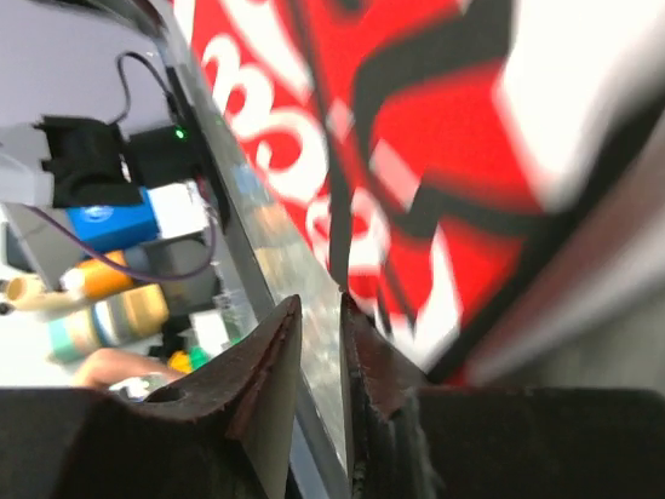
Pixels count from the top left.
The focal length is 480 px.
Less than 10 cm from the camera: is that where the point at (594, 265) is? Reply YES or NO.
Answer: YES.
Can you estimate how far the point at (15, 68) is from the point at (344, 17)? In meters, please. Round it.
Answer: 0.76 m.
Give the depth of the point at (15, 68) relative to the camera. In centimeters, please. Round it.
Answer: 66 cm.
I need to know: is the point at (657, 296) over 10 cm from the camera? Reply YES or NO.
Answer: NO.
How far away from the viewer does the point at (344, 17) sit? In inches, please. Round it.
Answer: 3 in.
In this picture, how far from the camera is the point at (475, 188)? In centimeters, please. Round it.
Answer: 7 cm.
